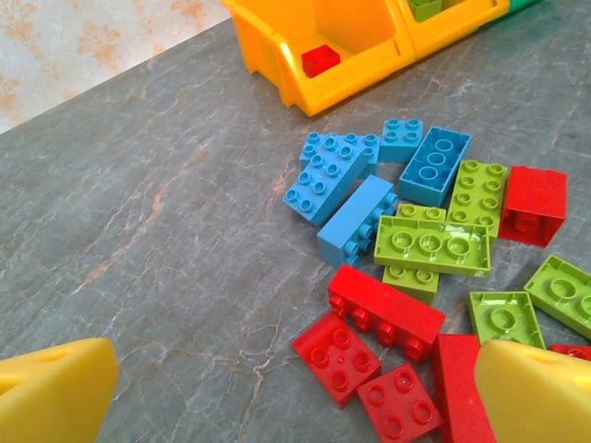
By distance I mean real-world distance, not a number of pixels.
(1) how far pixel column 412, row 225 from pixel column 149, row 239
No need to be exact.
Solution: That's roughly 21 cm.
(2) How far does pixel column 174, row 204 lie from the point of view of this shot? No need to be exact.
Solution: About 32 cm from the camera.
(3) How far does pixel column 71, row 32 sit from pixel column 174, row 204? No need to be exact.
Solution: They're about 32 cm apart.
